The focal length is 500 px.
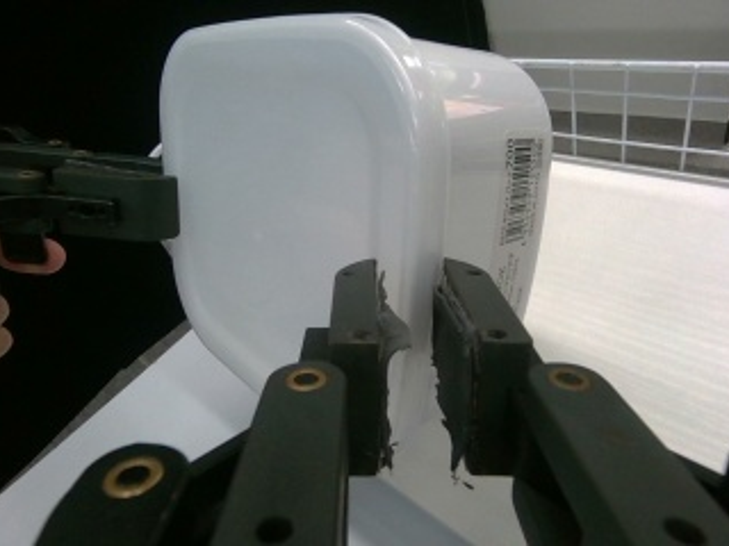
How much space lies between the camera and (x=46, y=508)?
1.462 ft

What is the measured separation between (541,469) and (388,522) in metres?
0.320

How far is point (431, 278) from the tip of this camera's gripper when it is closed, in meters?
0.012

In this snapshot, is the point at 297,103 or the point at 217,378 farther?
the point at 217,378

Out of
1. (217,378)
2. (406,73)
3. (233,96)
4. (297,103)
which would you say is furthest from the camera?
(217,378)

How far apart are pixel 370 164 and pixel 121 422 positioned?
18.95 inches

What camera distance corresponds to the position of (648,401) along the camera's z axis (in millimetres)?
356

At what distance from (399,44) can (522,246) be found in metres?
0.092

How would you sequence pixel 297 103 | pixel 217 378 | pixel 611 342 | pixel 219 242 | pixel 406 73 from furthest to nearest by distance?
pixel 217 378 → pixel 611 342 → pixel 219 242 → pixel 297 103 → pixel 406 73

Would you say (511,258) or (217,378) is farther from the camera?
(217,378)

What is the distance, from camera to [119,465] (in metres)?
0.055

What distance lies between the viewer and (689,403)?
1.137 feet

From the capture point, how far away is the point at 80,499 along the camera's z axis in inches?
1.95

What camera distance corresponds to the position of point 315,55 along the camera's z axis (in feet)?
0.402

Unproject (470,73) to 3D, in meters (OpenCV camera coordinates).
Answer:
(0.028, -0.052, 0.128)

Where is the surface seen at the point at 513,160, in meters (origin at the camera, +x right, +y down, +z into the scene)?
(0.045, -0.034, 0.148)

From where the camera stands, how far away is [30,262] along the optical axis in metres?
0.225

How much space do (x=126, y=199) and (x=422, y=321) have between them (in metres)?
0.135

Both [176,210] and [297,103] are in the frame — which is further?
[176,210]

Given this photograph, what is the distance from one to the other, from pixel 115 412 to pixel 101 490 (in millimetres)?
523

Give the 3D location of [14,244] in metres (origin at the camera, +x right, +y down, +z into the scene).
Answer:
(-0.155, -0.013, 0.217)

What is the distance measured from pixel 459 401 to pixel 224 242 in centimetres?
13.4

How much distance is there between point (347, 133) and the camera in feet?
0.407

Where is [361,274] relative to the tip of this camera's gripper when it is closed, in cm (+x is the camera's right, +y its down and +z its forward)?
(-1.0, -0.8, -0.4)

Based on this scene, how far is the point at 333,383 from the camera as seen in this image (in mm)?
67

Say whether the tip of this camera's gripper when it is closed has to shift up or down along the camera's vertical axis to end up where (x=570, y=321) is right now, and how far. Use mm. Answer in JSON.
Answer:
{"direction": "down", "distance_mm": 34}

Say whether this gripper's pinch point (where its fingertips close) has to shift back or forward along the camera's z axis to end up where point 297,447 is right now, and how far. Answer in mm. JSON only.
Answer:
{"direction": "back", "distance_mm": 57}
